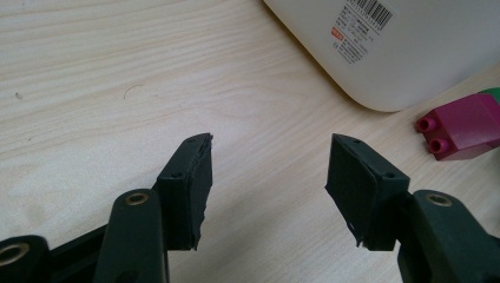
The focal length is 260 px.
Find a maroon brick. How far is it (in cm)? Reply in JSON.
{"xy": [464, 125], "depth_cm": 15.3}
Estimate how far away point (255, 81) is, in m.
0.170
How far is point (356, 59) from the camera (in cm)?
14.7
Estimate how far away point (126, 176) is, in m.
0.125
